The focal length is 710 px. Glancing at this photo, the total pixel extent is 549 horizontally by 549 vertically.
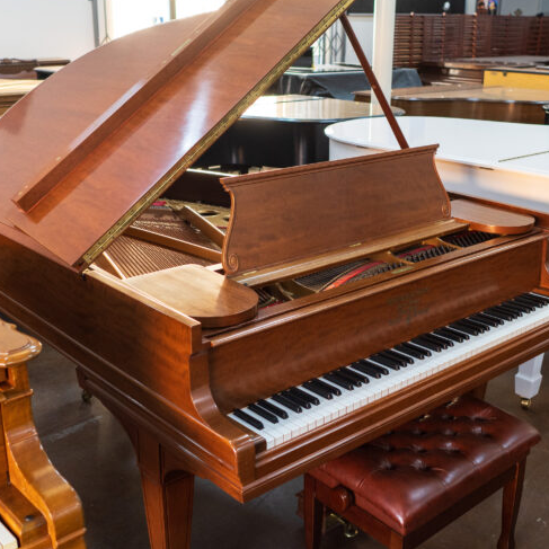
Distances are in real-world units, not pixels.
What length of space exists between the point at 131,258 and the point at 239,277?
521 millimetres

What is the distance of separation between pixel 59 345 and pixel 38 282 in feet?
0.67

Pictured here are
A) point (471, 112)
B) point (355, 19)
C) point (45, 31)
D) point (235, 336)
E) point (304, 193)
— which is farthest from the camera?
point (355, 19)

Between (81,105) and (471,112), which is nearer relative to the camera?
(81,105)

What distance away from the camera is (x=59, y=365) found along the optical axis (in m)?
3.66

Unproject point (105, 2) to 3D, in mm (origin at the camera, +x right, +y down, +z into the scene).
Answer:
(-2086, -3355, 8829)

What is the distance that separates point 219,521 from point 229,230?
1.17 meters

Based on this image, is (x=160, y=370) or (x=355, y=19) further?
(x=355, y=19)

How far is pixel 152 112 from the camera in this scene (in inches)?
71.5

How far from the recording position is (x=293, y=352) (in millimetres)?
1755

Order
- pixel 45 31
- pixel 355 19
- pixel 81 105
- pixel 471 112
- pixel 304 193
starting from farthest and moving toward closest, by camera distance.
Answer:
pixel 355 19, pixel 45 31, pixel 471 112, pixel 81 105, pixel 304 193

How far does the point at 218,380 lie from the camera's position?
1642 millimetres

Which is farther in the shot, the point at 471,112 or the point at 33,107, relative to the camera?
the point at 471,112

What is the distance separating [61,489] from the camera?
129cm

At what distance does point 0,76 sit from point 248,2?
569cm

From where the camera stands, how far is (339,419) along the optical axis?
67.1 inches

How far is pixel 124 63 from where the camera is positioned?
253cm

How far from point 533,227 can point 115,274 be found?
1430 mm

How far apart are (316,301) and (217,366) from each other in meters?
0.32

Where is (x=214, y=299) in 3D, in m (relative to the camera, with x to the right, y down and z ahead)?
(-0.14, 0.06, 1.71)

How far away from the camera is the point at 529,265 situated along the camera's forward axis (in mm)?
2377

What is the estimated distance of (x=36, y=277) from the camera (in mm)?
2157

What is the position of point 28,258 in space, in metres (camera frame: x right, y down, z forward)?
(-0.75, -0.05, 2.18)
